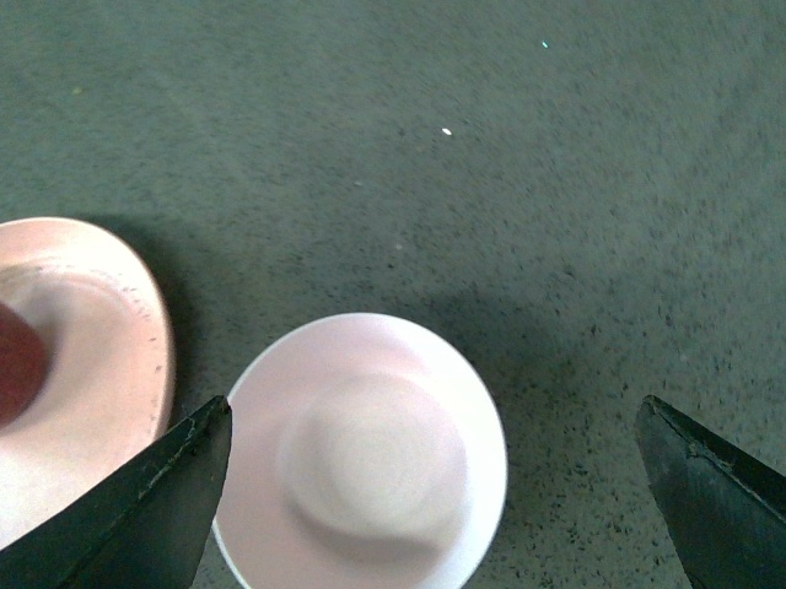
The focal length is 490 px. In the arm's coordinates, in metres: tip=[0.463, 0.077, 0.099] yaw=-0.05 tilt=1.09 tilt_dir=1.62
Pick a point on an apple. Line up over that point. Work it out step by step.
Apple: at (22, 350)
Where the gripper would land: (465, 507)
Offset right in the image ~ -0.231 m
Offset up in the image ~ 0.078 m
Image right, in the arm's axes = (cos(yaw), sin(yaw)) = (cos(-0.05), sin(-0.05)) = (0.999, -0.050)
Image up, in the arm's axes = (-sin(yaw), cos(yaw)) = (0.050, 0.999)
Move = offset right * image right + offset up * image up = -0.231 * (0.999, -0.050) + 0.078 * (0.050, 0.999) = (-0.227, 0.089) m
Goal = tip + move = (0.463, 0.077) + (-0.227, 0.089) = (0.236, 0.166) m
Distance to move = sqrt((-0.227)**2 + 0.089**2) = 0.244 m
Lined up already (within 0.02 m)? 0.244 >= 0.02, so no
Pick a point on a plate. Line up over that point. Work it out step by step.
Plate: at (71, 279)
Where the gripper would land: (465, 507)
Offset right in the image ~ -0.232 m
Offset up in the image ~ 0.132 m
Image right, in the arm's axes = (cos(yaw), sin(yaw)) = (cos(-0.05), sin(-0.05)) = (0.999, -0.050)
Image up, in the arm's axes = (-sin(yaw), cos(yaw)) = (0.050, 0.999)
Move = offset right * image right + offset up * image up = -0.232 * (0.999, -0.050) + 0.132 * (0.050, 0.999) = (-0.225, 0.143) m
Goal = tip + move = (0.463, 0.077) + (-0.225, 0.143) = (0.238, 0.220) m
Distance to move = sqrt((-0.225)**2 + 0.143**2) = 0.267 m
Lined up already (within 0.02 m)? 0.267 >= 0.02, so no
